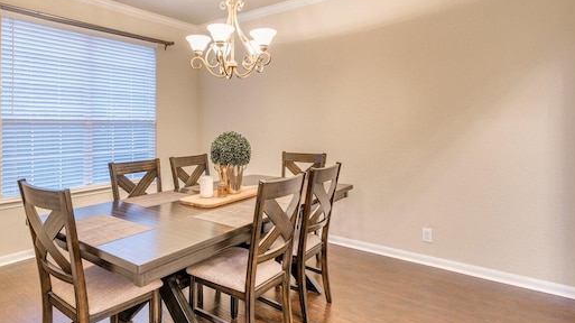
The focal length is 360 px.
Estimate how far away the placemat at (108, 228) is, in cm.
185.1
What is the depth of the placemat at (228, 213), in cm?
210.4
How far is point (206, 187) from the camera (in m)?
2.455
